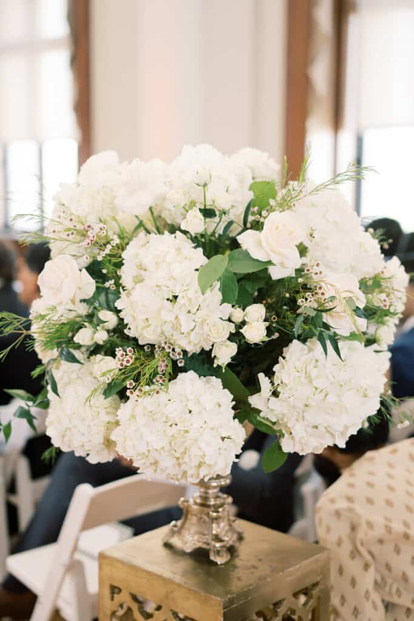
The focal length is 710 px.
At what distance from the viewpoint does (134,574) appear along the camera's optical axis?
1.17 meters

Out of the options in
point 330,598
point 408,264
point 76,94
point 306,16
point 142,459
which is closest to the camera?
point 142,459

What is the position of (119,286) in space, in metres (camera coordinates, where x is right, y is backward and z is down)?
(-0.13, -1.07, -0.04)

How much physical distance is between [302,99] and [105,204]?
7.15ft

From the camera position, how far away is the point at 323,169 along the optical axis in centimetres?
323

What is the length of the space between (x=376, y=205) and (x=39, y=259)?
1561 mm

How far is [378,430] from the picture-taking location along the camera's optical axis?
5.10ft

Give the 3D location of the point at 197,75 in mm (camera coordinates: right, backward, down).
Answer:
(-42, -3258, -1082)

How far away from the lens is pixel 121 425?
101cm

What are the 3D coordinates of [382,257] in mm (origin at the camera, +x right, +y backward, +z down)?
(290, -1171, -88)

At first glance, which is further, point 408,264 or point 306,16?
point 306,16

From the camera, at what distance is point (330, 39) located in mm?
3225

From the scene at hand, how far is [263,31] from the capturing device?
3125 mm

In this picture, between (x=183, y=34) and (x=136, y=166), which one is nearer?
(x=136, y=166)

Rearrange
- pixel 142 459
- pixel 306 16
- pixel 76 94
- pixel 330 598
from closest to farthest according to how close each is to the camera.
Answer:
pixel 142 459, pixel 330 598, pixel 306 16, pixel 76 94

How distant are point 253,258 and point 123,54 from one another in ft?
9.19

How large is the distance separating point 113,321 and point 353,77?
2.64 m

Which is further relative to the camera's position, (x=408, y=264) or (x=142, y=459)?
(x=408, y=264)

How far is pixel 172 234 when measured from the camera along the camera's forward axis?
1102 millimetres

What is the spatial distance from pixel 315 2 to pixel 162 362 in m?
2.56

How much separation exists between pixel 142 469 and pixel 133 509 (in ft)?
1.92

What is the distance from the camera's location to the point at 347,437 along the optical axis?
103 cm

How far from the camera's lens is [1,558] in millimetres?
2518
